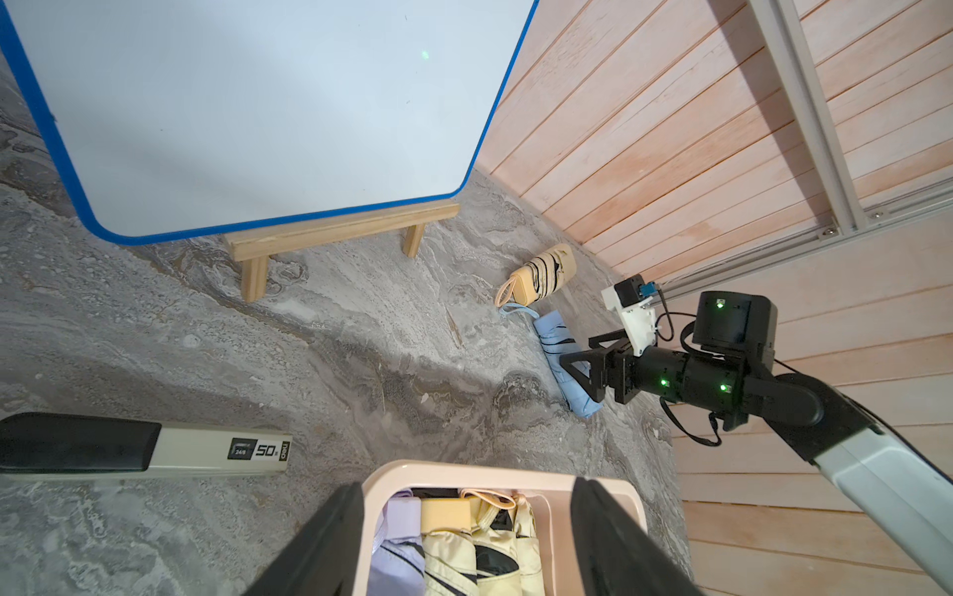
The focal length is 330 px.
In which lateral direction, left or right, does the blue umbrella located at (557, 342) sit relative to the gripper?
Right, that's it.
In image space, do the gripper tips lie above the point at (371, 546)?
Yes.
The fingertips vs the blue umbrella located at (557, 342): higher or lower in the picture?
The fingertips are lower in the picture.
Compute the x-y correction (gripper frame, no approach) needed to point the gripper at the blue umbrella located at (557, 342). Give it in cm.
Move the gripper 13.6 cm to the right and 18.7 cm down.
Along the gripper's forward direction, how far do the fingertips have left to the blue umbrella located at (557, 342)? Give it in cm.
Around 36.3 cm to go.
